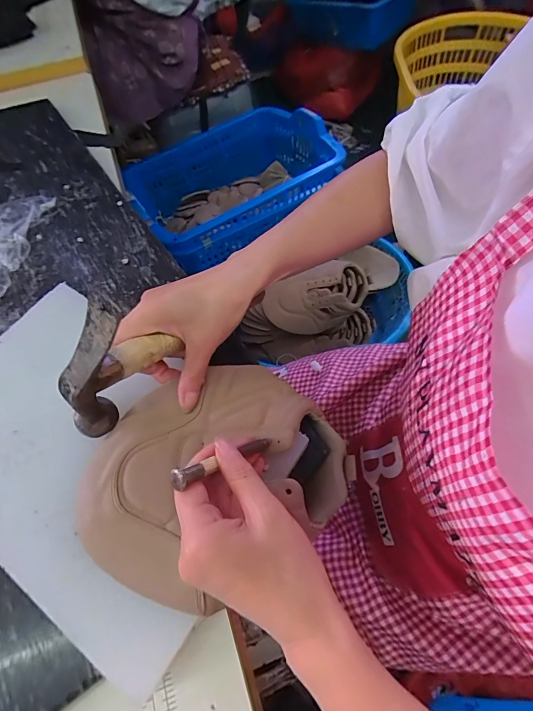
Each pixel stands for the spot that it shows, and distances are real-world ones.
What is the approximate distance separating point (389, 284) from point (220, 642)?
0.848m

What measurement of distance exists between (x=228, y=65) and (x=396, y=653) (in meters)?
1.303

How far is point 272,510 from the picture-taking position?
210 mm

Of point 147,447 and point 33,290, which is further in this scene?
point 33,290

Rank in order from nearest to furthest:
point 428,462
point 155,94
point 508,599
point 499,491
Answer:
point 499,491
point 508,599
point 428,462
point 155,94

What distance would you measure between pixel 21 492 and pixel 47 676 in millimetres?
121

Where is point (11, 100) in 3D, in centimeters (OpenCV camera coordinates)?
(-43.3, -43.2, 62.4)

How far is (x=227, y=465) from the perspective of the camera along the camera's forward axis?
0.753 ft

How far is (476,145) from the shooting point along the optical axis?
25.8cm

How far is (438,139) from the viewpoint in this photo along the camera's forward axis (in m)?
0.281

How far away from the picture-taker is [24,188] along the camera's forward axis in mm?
474

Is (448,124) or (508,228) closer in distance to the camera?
(508,228)

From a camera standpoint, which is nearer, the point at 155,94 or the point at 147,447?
the point at 147,447

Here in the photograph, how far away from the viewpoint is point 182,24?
811 mm

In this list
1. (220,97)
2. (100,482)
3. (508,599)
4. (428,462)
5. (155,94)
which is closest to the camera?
(508,599)

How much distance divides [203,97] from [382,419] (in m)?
1.085

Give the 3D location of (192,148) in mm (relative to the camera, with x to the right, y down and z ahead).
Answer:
(-202, -564, 1004)

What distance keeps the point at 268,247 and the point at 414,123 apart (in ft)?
0.527

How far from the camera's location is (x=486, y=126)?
0.241m

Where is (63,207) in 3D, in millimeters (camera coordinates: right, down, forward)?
(-251, -183, 455)

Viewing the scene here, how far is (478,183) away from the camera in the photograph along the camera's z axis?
0.275 m

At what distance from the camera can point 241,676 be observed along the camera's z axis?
0.830 ft

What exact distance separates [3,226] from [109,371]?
0.331 meters
